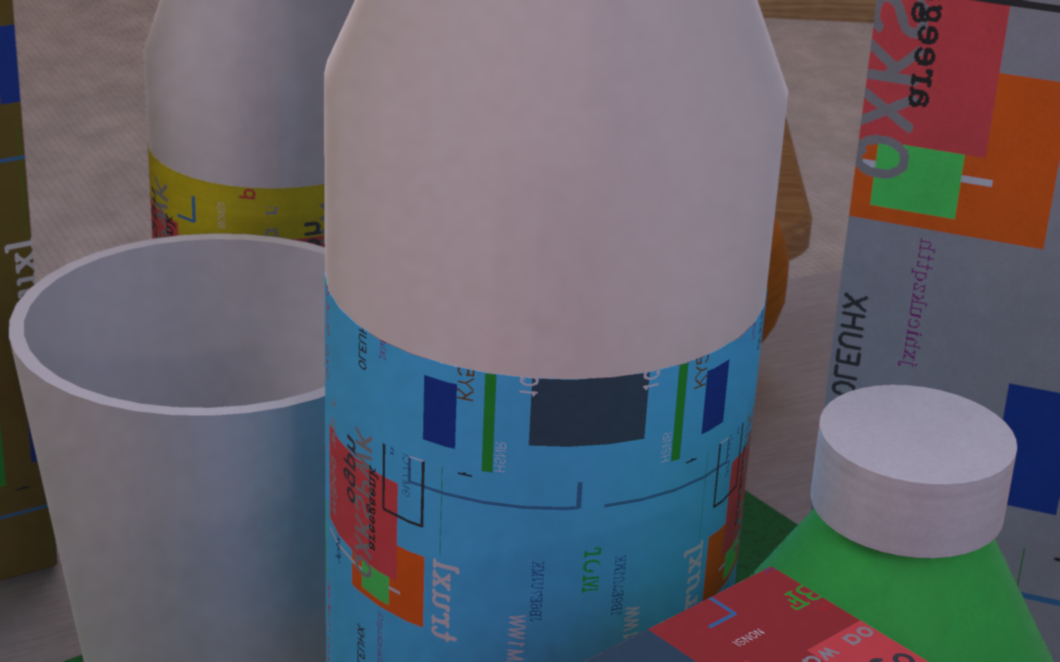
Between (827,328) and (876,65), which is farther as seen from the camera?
(827,328)

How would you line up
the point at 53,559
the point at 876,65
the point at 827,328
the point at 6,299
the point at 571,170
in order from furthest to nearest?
the point at 827,328, the point at 53,559, the point at 6,299, the point at 876,65, the point at 571,170

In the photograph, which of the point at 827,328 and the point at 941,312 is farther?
the point at 827,328

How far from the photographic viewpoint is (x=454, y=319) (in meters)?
0.31

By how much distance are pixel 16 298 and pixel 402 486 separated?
0.614 ft

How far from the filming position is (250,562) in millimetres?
406

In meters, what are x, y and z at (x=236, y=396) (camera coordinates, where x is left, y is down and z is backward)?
(0.069, 0.016, -0.468)

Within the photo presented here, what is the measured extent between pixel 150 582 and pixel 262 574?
0.02 meters

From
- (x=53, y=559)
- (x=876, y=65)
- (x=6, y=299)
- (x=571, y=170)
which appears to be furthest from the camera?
(x=53, y=559)

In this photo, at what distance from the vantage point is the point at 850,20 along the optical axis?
327.3cm

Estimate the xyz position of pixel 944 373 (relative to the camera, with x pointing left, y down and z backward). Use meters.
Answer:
(-0.086, 0.009, -0.410)

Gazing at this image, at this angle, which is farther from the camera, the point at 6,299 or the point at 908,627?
the point at 6,299

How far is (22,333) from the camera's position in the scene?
409mm

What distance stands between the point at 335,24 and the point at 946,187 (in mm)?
145

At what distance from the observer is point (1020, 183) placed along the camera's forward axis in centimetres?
38.7

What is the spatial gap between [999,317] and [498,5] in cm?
15.4

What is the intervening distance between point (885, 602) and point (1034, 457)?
0.12 metres

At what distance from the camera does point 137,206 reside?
249.9 centimetres

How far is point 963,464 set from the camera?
296 millimetres

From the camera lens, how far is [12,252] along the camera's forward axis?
1.554ft

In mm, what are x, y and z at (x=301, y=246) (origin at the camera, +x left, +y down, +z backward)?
(52, -19, -453)

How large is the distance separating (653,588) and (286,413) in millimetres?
92

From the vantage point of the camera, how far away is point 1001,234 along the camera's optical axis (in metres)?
0.39
